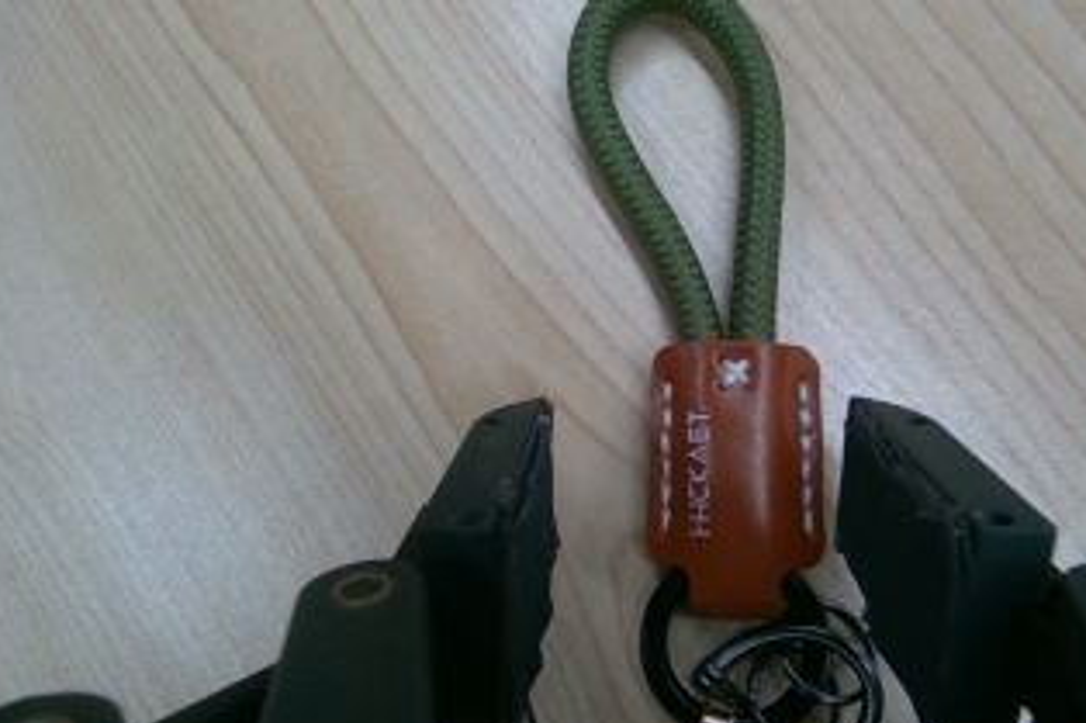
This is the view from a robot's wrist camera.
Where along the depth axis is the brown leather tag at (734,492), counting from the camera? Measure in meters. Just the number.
0.107
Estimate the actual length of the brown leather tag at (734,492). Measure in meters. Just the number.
0.039
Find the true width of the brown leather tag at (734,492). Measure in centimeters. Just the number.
2.5
